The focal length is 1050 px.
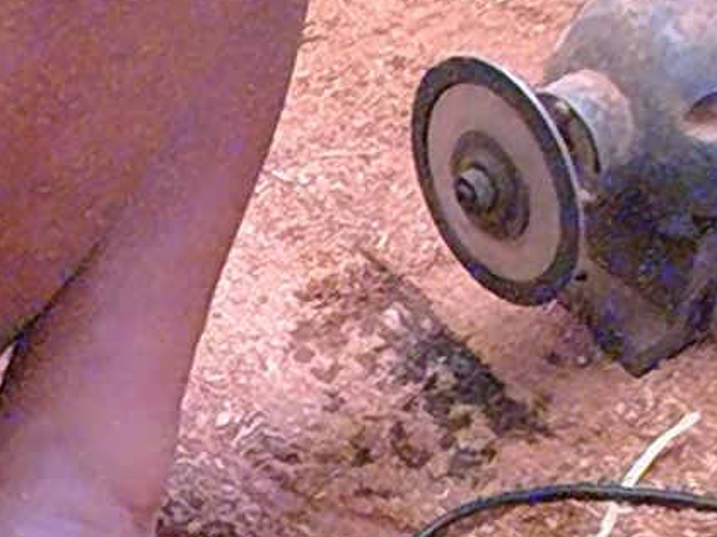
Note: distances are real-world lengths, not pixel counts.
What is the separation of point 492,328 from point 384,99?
0.763 ft

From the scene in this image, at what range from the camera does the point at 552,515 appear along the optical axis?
1.658ft

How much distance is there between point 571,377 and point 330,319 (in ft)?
0.470

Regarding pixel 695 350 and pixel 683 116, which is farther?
pixel 695 350

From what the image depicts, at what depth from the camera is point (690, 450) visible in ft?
1.764

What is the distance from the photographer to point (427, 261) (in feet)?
2.142

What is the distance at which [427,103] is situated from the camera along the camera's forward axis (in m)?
0.516

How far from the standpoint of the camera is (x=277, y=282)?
2.108ft

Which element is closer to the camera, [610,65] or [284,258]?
[610,65]

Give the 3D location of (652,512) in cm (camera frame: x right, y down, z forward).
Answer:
(14.3, 11.8, 50.3)

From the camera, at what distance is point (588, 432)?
55.4 centimetres

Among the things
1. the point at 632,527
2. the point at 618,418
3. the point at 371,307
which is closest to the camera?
the point at 632,527

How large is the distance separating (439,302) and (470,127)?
0.549 feet

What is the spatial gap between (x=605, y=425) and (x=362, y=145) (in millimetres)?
282

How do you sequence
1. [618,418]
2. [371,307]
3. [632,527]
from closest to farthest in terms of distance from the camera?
1. [632,527]
2. [618,418]
3. [371,307]

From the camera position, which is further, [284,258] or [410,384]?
[284,258]

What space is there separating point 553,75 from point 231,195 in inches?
10.30

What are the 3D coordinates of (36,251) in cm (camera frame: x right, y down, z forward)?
(-9.4, -0.5, 30.7)

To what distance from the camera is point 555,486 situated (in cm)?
52.2

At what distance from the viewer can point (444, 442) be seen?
1.812 ft

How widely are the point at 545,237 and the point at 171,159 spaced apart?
8.47 inches

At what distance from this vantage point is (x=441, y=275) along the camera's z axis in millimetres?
647

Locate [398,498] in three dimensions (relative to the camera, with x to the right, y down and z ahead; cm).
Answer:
(2.0, 11.7, 52.5)
